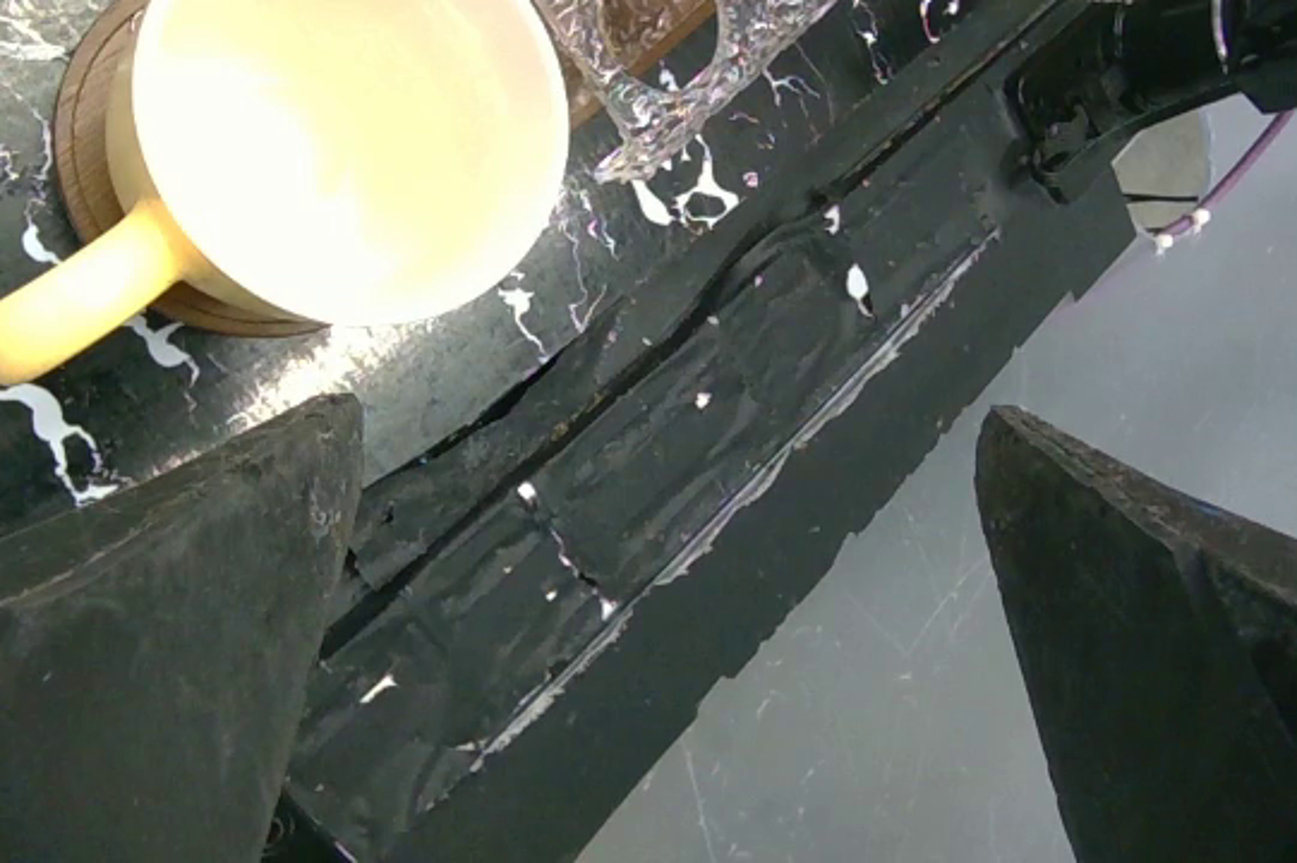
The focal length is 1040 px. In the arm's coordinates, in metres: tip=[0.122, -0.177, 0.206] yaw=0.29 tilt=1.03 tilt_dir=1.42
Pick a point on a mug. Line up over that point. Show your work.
Mug: pixel (336, 106)
Going straight down, the gripper lands at: (293, 363)
Error right in the image ≈ -0.024 m (as if seen from straight overhead; perspective puts the point's pixel right of the landing spot)
Error up in the image ≈ 0.055 m
Image right, in the arm's axes = (cos(yaw), sin(yaw)) = (cos(0.29), sin(0.29)) = (0.958, 0.286)
Image up, in the arm's axes = (-sin(yaw), cos(yaw)) = (-0.286, 0.958)
Move = error right × image right + error up × image up = -0.024 × (0.958, 0.286) + 0.055 × (-0.286, 0.958) = (-0.039, 0.046) m
Goal = tip + move = (0.122, -0.177) + (-0.039, 0.046) = (0.083, -0.131) m
Length of the move = √((-0.039)² + 0.046²) = 0.060 m
Already lined up (within 0.02 m)? 0.060 ≥ 0.02, so no
